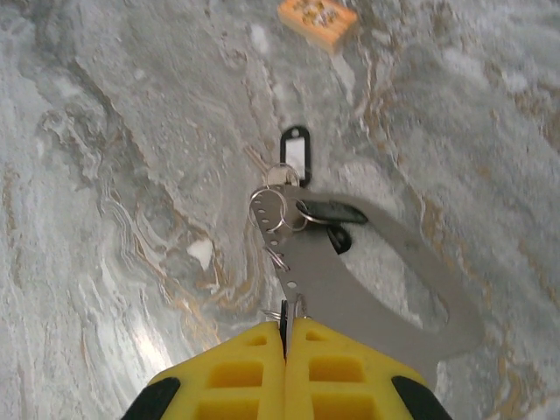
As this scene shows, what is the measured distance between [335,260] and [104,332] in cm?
17.4

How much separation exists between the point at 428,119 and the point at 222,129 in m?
0.148

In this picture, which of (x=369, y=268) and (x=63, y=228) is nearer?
(x=369, y=268)

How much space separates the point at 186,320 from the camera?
0.757ft

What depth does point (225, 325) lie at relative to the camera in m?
0.223

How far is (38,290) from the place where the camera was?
0.271 metres

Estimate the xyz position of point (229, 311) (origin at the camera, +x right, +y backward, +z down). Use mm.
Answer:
(-34, -225, 67)

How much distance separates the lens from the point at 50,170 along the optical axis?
30.3cm

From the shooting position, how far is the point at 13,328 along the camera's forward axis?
26.7 cm

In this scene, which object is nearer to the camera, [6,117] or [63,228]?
[63,228]

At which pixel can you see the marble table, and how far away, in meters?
(105, 174), 0.285 meters

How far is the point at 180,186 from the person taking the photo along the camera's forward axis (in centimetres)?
26.2

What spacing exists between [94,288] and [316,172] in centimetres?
18.8

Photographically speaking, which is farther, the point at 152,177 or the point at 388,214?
the point at 152,177

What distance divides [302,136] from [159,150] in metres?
0.118

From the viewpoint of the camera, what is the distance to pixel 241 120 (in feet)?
0.863

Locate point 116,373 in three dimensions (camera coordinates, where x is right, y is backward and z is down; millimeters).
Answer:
(-113, -234, 112)

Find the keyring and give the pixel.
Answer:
(266, 208)

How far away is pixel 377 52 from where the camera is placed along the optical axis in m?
0.248
